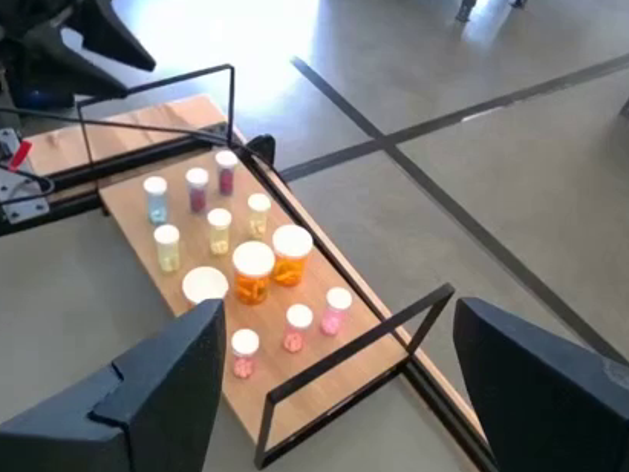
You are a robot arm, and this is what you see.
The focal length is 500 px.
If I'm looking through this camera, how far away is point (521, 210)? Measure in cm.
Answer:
212.7 cm.
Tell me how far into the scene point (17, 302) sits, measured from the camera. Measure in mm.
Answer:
580 mm.
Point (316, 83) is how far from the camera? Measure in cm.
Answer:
257.6 cm.
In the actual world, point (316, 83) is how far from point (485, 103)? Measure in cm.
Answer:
90.5 cm.
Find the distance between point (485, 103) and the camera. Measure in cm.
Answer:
266.9 cm.
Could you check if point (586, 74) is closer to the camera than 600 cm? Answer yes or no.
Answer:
Yes.
